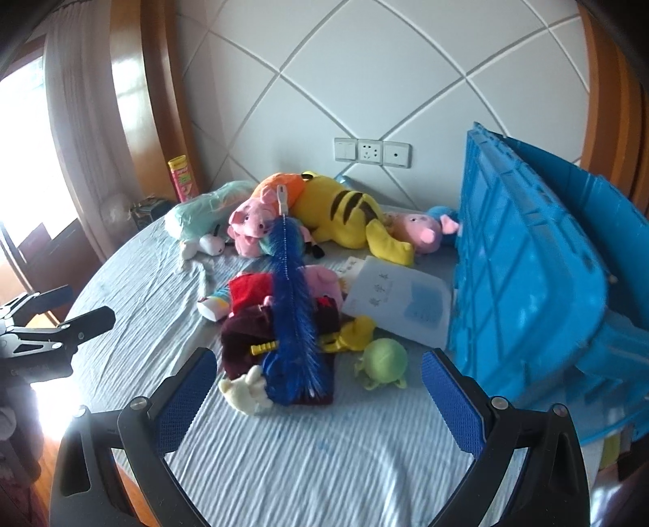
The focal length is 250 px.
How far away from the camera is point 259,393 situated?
12.07 inches

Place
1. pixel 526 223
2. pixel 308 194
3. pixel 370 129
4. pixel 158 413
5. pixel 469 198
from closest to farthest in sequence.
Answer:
pixel 158 413 < pixel 526 223 < pixel 469 198 < pixel 308 194 < pixel 370 129

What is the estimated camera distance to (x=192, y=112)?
2.731 feet

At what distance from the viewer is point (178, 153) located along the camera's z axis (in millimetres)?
878

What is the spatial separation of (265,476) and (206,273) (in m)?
0.457

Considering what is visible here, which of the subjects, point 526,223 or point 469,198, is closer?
point 526,223

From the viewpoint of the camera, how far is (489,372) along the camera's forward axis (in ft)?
0.481

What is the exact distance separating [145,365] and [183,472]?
0.737 ft

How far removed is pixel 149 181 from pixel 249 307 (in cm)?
113.2

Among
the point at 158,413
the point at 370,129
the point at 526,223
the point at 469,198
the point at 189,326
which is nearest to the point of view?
the point at 158,413

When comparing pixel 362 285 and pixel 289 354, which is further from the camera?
pixel 362 285

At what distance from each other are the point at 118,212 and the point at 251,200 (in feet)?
4.447

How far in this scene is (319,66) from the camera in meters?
0.595

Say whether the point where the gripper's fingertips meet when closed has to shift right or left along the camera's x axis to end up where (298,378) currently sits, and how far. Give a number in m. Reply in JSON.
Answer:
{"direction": "left", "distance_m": 0.029}

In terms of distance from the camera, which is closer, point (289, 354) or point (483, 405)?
point (483, 405)

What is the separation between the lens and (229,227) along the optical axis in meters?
0.560

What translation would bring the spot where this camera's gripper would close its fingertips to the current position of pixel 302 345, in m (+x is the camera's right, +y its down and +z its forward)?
(-0.024, 0.057, 0.200)

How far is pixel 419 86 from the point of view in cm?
54.2

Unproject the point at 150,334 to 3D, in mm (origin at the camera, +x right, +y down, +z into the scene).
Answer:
(-357, 122, 432)

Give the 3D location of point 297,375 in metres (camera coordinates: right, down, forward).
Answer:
(-0.028, 0.129, 0.310)

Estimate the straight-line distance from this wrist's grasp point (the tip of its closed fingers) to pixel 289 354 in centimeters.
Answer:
20.8

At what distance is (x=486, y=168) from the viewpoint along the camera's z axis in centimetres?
24.9

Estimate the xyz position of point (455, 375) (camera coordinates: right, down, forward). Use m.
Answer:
(0.053, 0.038, 0.081)

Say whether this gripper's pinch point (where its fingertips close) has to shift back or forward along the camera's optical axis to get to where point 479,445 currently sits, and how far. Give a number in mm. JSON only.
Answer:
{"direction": "back", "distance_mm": 76}

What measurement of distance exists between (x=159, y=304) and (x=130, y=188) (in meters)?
1.434

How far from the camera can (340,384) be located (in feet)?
1.144

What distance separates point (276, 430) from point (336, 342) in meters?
0.165
